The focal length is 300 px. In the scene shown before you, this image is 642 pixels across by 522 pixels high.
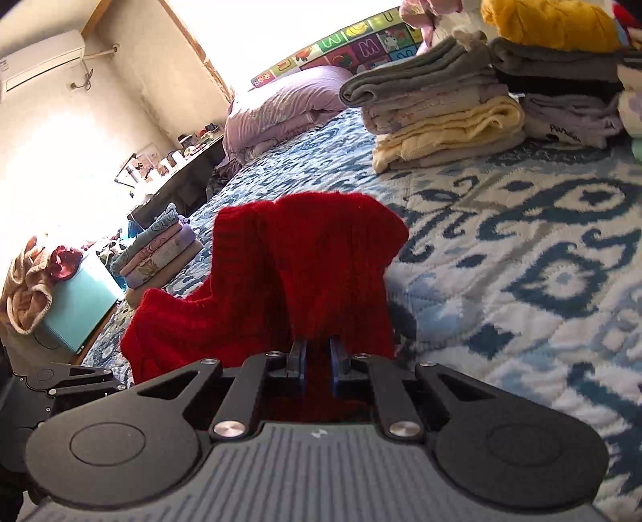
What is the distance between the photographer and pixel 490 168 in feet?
1.115

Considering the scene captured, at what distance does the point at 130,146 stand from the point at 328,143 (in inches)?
72.67

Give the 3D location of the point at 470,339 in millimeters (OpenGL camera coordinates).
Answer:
(114, -51, -197)

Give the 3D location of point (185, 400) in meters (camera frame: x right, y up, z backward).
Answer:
(-0.033, -0.032, -0.064)

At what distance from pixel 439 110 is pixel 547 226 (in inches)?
9.87

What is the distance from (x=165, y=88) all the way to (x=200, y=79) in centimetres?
36.6

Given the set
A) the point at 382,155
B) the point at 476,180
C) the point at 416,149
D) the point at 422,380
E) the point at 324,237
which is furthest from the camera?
the point at 382,155

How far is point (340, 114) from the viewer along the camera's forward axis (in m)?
1.146

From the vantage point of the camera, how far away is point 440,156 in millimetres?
411

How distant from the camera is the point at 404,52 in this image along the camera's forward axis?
1316mm

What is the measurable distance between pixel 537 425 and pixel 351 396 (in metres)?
0.056

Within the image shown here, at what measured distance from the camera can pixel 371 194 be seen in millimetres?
455

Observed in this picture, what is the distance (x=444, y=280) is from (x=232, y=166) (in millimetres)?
1758

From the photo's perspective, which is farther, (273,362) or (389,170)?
(389,170)

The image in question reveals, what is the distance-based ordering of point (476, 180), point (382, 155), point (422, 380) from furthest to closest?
point (382, 155) → point (476, 180) → point (422, 380)

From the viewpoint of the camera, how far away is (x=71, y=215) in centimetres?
132.1

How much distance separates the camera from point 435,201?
35.1 cm

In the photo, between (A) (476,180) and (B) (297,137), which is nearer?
(A) (476,180)

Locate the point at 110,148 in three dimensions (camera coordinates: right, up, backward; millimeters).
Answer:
(-1510, 893, -1655)

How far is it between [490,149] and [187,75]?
220.3cm

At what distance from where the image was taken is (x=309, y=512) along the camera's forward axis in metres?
0.035

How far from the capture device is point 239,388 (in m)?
0.073
